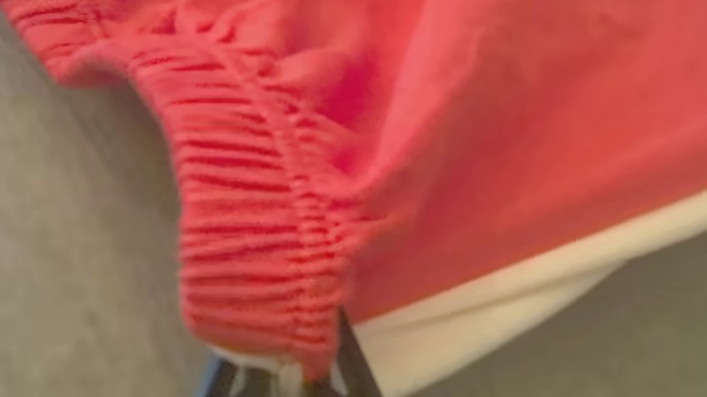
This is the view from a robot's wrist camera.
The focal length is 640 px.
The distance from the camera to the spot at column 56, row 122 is 14.7 cm.
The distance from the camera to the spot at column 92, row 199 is 13.9 cm.
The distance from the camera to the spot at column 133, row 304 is 12.9 cm.
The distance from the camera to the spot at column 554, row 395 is 15.1 cm.
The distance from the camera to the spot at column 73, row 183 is 13.9 cm.
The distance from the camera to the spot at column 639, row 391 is 15.9 cm.
